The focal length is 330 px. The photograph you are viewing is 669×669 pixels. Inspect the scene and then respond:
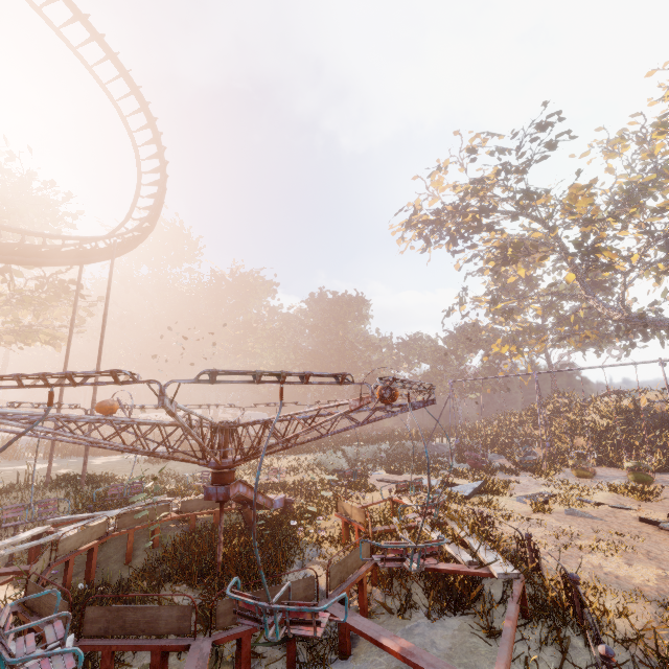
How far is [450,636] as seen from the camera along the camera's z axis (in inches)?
214

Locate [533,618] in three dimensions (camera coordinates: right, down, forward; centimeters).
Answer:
(337, 480, 566)

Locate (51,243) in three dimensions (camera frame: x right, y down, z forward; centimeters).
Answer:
(-1898, -614, 2245)

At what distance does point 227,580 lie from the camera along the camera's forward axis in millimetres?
6859

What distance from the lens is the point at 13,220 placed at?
22.8m

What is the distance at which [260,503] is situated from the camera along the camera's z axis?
10.0m

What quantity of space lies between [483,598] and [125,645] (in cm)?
582

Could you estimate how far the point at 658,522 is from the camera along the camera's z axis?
35.7ft

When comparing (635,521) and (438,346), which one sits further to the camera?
(438,346)

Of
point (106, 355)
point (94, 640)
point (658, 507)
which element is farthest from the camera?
point (106, 355)

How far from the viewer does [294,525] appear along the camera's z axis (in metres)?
10.9

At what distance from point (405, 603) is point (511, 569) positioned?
6.83 feet

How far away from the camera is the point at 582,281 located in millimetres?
30391

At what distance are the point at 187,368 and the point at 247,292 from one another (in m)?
22.6

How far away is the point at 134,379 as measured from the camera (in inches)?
140

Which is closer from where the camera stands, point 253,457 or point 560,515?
point 253,457

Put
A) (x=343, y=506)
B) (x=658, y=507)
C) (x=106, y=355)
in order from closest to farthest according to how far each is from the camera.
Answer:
(x=343, y=506) → (x=658, y=507) → (x=106, y=355)

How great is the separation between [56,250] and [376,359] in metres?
55.2

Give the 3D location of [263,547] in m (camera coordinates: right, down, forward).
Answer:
(-1.89, 5.69, 8.95)

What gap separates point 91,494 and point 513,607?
15.9 metres

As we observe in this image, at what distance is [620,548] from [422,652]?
764 centimetres

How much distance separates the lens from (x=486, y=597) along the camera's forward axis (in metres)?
6.52

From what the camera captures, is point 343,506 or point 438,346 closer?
point 343,506
